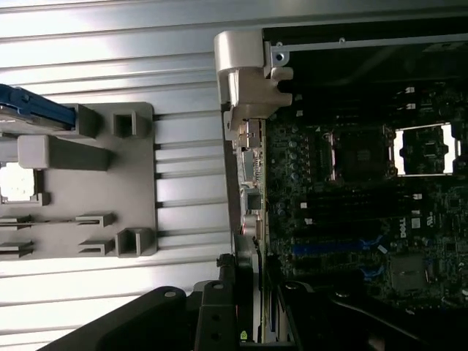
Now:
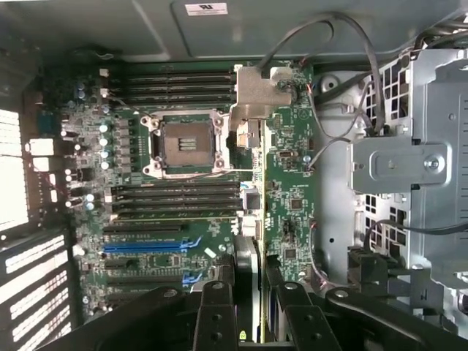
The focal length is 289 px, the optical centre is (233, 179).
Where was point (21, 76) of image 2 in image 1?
hidden
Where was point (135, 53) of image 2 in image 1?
[326, 80]
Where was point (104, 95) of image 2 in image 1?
[298, 116]
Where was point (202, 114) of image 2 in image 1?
[373, 129]
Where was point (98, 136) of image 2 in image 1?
[284, 151]
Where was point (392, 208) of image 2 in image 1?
out of view
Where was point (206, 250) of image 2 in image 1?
[379, 247]
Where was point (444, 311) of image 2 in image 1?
out of view
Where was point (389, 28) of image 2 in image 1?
out of view
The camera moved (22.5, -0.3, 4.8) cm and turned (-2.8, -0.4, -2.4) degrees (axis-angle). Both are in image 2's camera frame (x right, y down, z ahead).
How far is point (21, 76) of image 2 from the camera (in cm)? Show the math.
Same point in image 1: hidden, so can't triangulate
Depth by eye ≈ 26.2 cm
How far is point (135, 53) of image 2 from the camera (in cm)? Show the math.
Same point in image 1: (326, 80)
Lens distortion: small
Without the rotation = (326, 80) rotated by (2.8, 0.4, 2.4) degrees = (334, 68)
Shift in x = 334 − 135 = 199 px
Pixels from centre = 334 − 233 = 101 px
Depth = (focal length × move right − pixels from centre × move ahead) / shift = (289 × 22.5 − 101 × 4.8) / 199 = (6502.5 − 484.8) / 199 = 6017.7 / 199 = 30.2 cm
